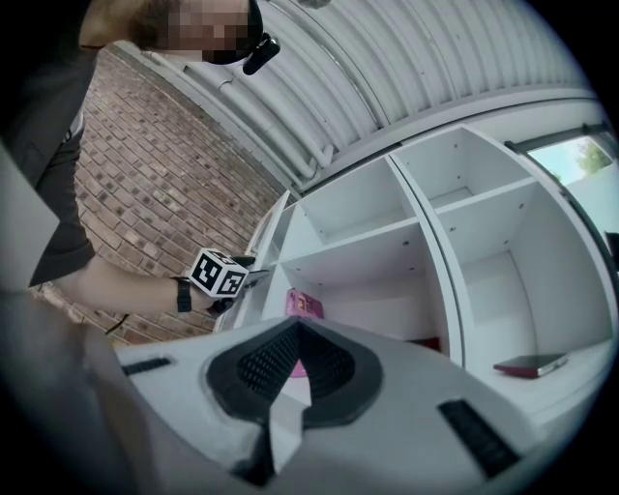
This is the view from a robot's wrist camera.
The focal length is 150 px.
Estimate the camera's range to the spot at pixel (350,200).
It's about 57.7 centimetres away.
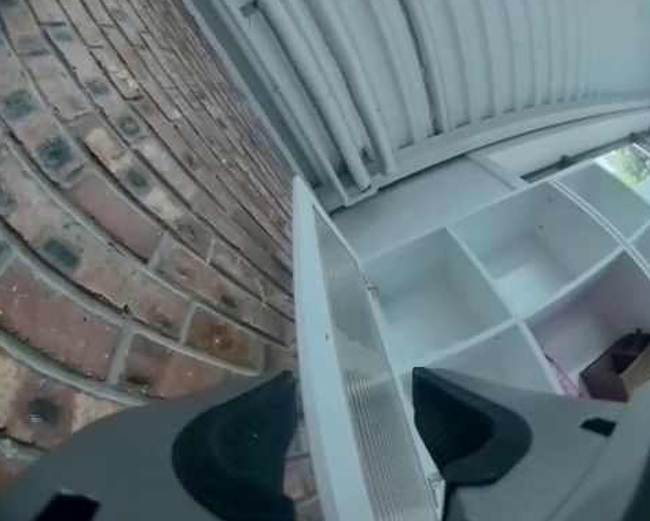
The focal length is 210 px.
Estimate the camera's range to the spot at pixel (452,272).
It's about 57.2 centimetres away.
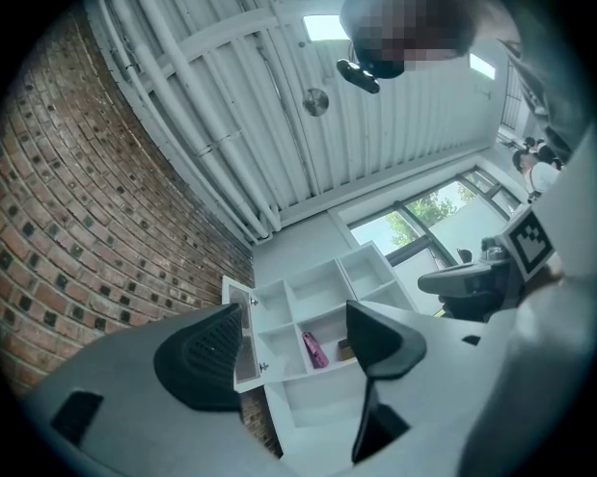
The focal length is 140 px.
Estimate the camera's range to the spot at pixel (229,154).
It's about 83.5 centimetres away.
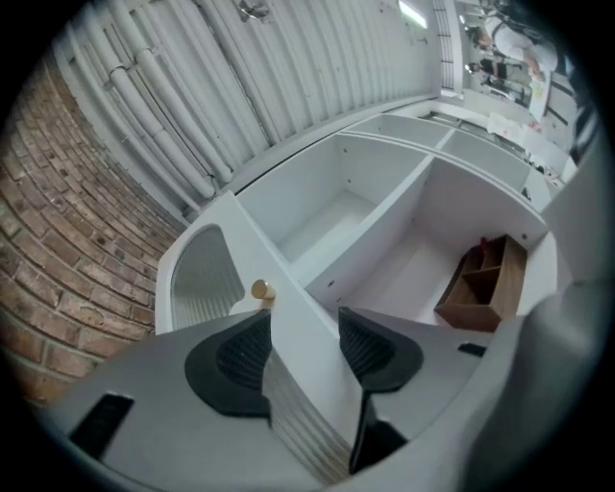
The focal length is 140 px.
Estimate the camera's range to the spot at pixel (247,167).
It's about 104.8 centimetres away.
